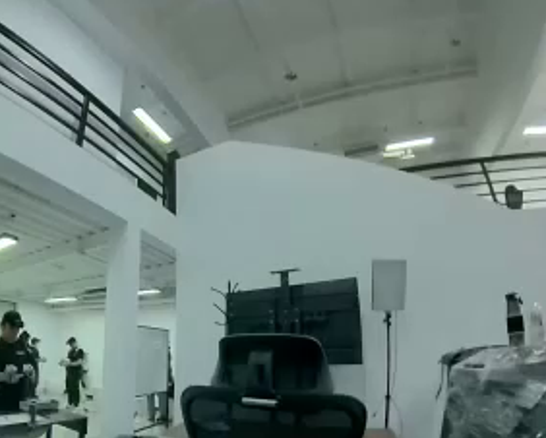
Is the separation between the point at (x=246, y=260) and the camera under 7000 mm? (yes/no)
Yes

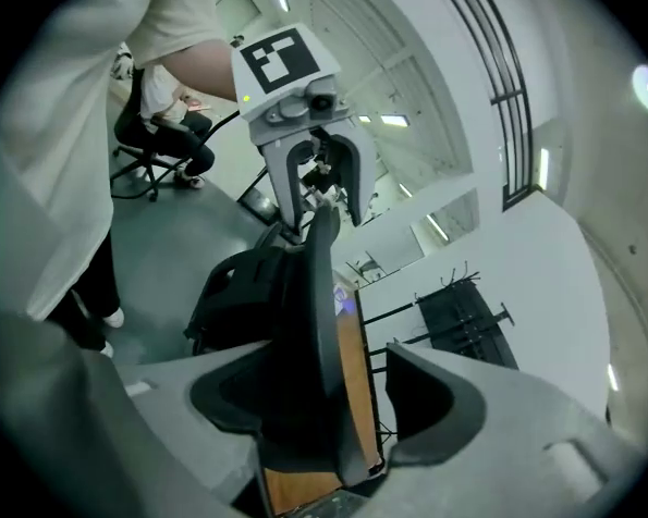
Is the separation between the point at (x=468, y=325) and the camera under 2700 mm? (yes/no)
Yes

